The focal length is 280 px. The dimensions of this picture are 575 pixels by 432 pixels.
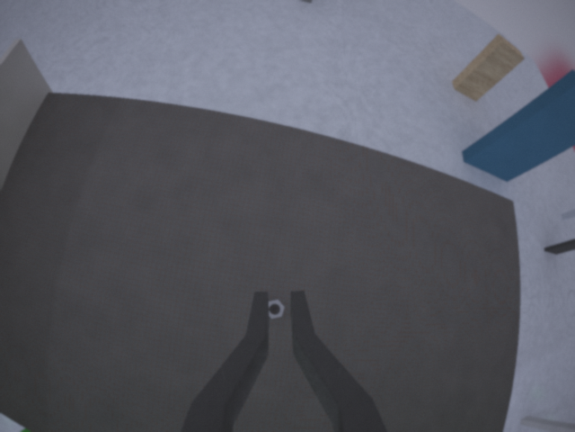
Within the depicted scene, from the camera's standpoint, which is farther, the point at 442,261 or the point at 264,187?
the point at 442,261

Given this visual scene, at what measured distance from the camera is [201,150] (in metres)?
0.46

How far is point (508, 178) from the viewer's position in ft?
5.83

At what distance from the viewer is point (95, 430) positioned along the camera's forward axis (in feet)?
0.92

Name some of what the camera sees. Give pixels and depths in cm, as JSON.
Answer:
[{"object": "nut", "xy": [279, 309], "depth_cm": 40.0}]

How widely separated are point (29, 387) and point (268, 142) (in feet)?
2.04

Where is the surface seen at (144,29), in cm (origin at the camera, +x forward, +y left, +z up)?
(150.8, 101.8, 132.4)

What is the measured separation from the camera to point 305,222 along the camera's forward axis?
45.7cm

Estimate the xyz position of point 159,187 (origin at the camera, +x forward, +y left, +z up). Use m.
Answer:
(0.421, 0.207, 0.046)

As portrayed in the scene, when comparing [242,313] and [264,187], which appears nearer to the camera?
[242,313]

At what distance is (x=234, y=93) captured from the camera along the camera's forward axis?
147.9cm

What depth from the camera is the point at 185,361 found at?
0.35 m

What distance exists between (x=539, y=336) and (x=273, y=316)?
2.53 meters

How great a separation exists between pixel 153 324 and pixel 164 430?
6.86 inches

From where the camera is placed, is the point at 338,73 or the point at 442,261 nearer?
the point at 442,261

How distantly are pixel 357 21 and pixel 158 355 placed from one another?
8.632 feet

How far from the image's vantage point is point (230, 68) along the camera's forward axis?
152.9 centimetres

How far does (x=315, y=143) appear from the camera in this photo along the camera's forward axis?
0.51 meters
